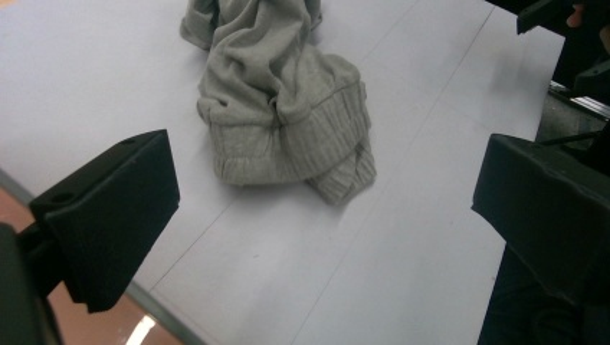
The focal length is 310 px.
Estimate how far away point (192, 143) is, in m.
0.259
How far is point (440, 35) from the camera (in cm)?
39.7
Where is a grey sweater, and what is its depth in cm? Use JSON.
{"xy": [284, 108], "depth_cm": 20.3}
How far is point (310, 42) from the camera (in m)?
0.347
